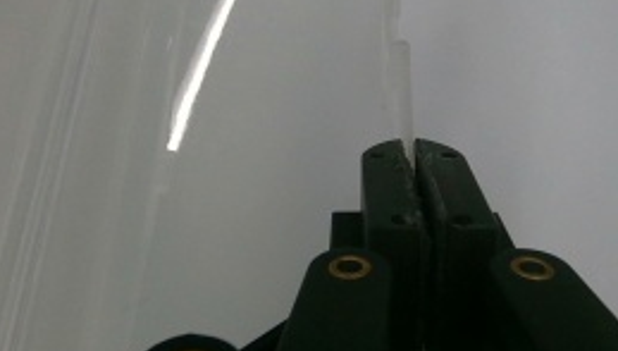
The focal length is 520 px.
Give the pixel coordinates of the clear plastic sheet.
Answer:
(251, 41)

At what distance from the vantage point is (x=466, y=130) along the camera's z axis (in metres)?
0.175

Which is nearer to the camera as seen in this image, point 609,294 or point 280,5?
point 609,294

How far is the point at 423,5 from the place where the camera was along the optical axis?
0.644ft

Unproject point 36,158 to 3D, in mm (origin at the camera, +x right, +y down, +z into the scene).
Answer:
(-107, -7, 216)

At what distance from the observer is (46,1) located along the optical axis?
9.67 inches

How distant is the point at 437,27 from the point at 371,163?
110 mm

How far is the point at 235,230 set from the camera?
18.4cm

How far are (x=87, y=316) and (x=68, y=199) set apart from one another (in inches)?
1.80

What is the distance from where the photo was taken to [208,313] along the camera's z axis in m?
0.176

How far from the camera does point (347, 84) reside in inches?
7.58

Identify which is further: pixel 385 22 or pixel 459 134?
pixel 385 22

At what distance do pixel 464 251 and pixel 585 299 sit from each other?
18 mm

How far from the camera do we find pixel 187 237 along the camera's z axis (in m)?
0.187

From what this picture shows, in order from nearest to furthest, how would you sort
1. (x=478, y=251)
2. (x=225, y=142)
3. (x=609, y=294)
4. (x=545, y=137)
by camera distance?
(x=478, y=251), (x=609, y=294), (x=545, y=137), (x=225, y=142)

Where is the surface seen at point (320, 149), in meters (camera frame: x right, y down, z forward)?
(0.005, -0.010, 0.186)

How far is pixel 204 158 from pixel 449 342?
0.442 feet

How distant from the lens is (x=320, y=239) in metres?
0.175
